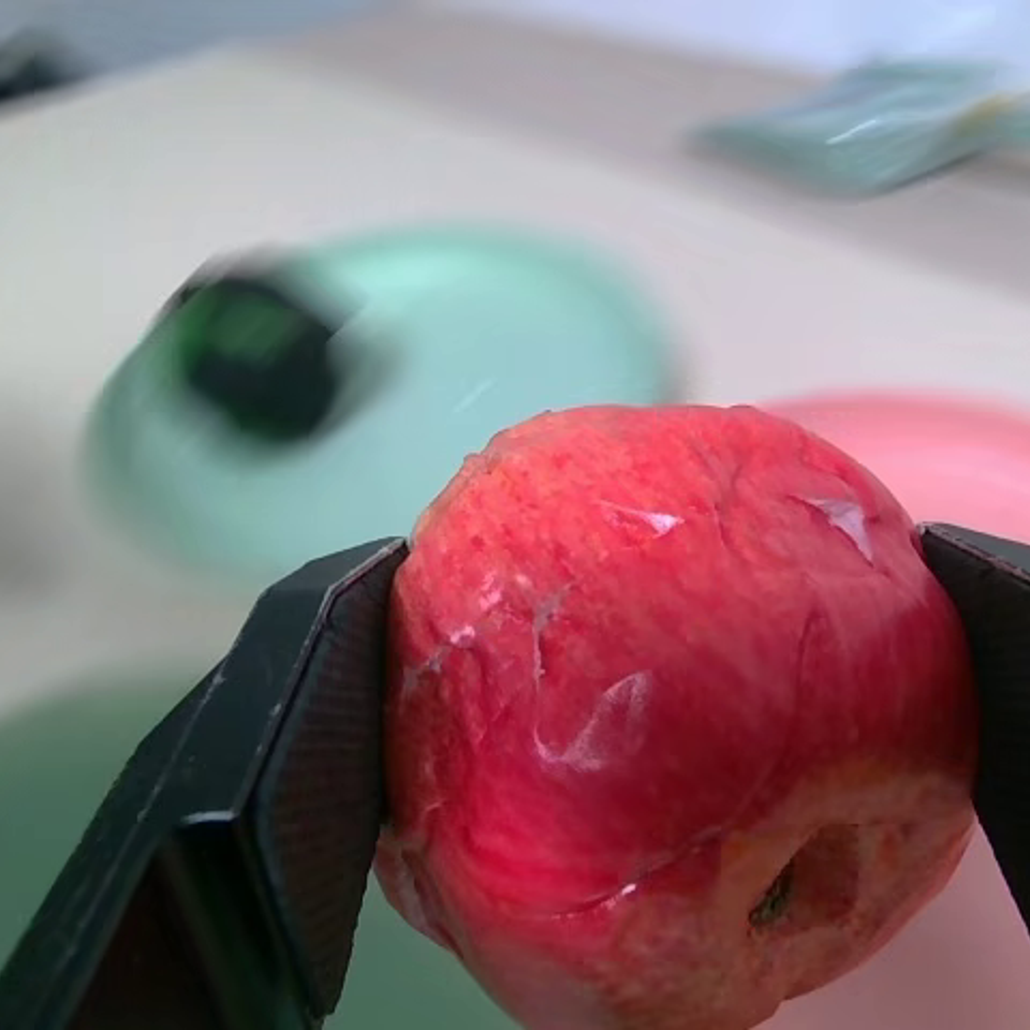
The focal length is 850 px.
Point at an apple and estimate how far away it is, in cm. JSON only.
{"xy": [681, 730], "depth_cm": 6.8}
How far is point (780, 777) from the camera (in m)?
0.07
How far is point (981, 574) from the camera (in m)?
0.08
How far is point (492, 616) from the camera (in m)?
0.08
